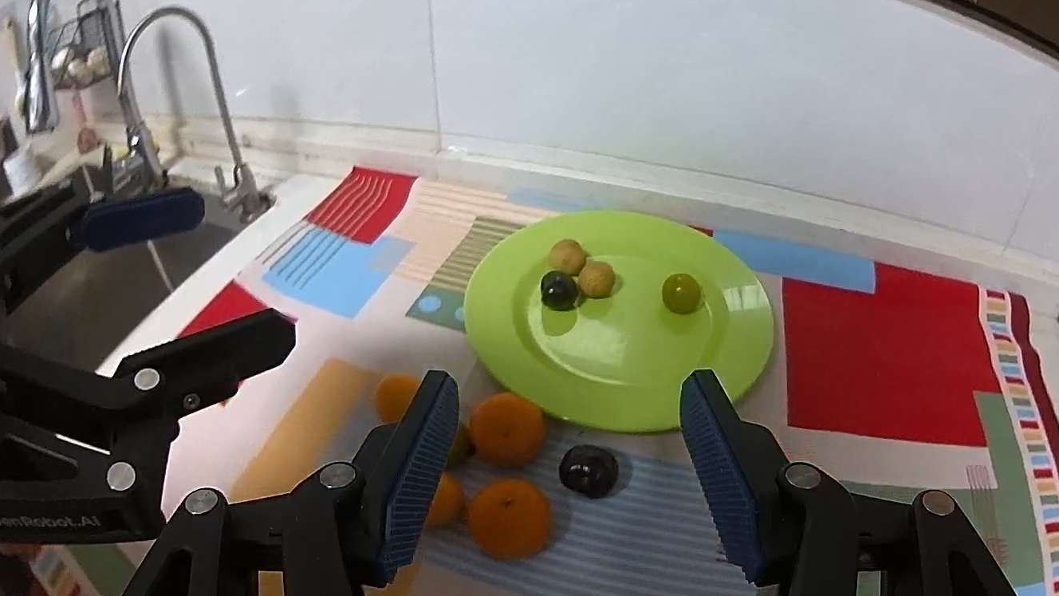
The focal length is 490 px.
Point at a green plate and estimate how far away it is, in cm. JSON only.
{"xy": [730, 345], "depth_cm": 31.8}
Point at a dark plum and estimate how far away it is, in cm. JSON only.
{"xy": [589, 469], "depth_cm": 23.4}
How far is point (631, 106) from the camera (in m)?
0.402
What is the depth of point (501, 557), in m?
0.201
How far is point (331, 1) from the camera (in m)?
0.413
